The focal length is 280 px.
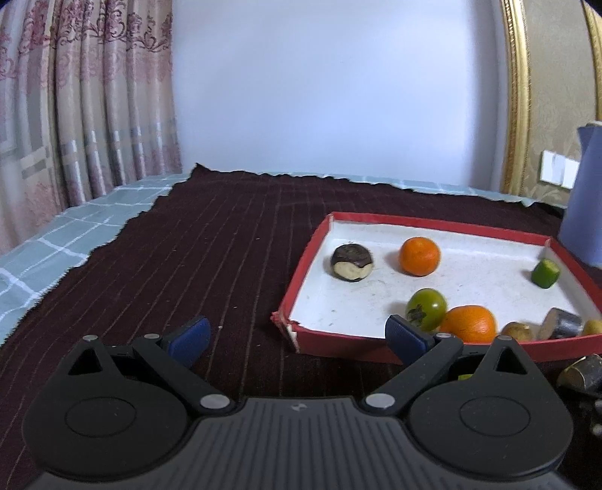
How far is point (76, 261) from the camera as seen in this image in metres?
0.309

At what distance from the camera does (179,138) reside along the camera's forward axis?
3.477 feet

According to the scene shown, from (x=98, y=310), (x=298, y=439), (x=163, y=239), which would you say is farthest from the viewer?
(x=163, y=239)

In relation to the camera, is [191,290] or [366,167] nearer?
[191,290]

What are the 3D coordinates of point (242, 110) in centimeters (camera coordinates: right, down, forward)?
(-20.4, -51.2, 92.7)

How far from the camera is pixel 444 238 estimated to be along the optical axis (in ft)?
1.013

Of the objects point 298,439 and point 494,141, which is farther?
point 494,141

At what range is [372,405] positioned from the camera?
5.9 cm

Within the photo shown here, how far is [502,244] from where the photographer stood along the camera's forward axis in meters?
0.290

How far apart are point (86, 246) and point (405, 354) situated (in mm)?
452

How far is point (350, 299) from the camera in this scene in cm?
24.2

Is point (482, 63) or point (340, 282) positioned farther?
point (482, 63)

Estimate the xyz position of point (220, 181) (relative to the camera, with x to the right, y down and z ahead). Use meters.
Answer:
(-0.176, -0.156, 0.602)

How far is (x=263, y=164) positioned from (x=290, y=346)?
902mm

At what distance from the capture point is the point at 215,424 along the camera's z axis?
5.1cm

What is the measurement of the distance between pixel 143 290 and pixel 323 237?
19.8 centimetres

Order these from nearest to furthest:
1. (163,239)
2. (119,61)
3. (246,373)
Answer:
(246,373) < (163,239) < (119,61)

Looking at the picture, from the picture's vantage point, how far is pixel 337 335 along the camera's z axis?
0.164 metres

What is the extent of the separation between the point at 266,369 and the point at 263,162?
92.1 cm

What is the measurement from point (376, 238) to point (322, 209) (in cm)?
13.7

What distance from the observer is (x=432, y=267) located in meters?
0.259

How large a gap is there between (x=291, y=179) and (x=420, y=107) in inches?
19.79

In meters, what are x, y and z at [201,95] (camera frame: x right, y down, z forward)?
(-0.382, -0.613, 0.943)
